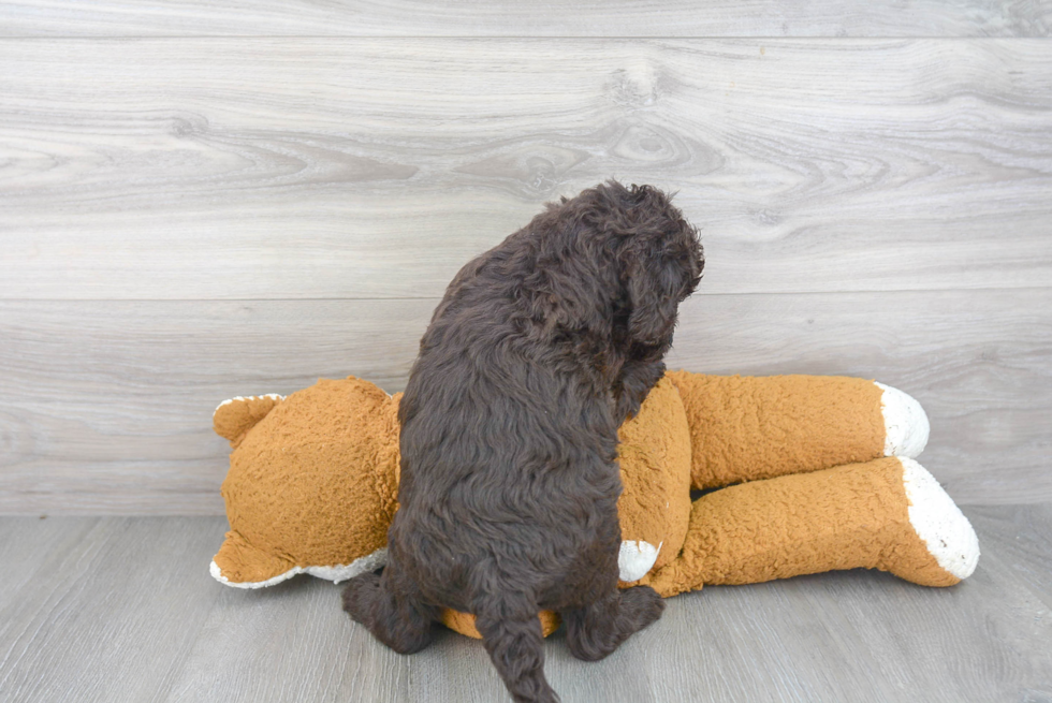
How long is it, the stuffed animal toy? I need it in mm. Leave out the unit.
530
For this image, determine the depth of the stuffed animal toy. I need it in mm. Leave out the unit.
680
